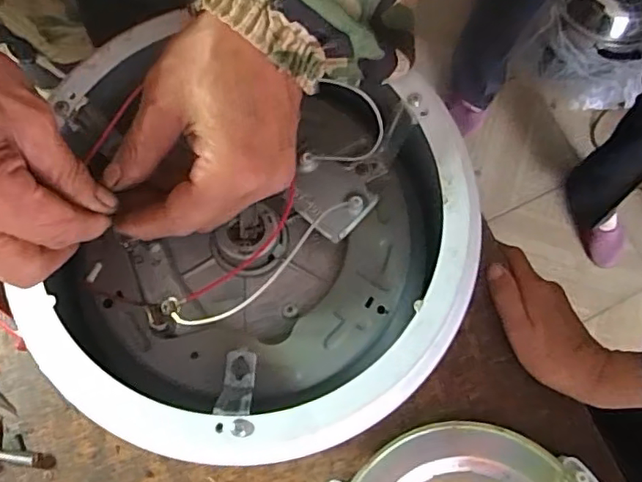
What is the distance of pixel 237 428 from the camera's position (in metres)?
0.270

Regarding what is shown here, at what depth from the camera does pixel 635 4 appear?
3.686 ft

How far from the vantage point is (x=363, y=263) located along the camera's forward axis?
349mm

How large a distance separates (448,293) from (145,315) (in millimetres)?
174

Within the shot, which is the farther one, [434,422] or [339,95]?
[434,422]

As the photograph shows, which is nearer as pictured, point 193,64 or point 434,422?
point 193,64

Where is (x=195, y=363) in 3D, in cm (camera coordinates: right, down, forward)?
(-7.3, 7.1, 33.0)

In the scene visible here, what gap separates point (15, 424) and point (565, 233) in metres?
1.143

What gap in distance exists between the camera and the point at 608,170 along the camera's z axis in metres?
1.112

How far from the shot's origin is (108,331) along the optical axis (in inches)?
13.09

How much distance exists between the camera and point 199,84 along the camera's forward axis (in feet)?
0.840

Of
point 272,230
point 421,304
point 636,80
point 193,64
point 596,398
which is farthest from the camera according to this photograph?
point 636,80

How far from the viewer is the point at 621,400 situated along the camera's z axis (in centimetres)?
42.6

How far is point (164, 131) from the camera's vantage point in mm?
272

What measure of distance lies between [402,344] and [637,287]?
1.092m

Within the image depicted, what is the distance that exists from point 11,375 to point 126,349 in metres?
0.189

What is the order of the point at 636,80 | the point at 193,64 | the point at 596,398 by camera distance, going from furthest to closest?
the point at 636,80
the point at 596,398
the point at 193,64

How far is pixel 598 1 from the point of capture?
1150 mm

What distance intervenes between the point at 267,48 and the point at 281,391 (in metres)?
0.187

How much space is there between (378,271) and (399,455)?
0.179m

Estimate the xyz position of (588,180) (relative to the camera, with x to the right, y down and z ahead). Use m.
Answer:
(0.538, -0.122, 1.189)

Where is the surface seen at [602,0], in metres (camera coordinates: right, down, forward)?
(0.548, -0.470, 1.146)

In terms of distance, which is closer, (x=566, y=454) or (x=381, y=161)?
(x=381, y=161)
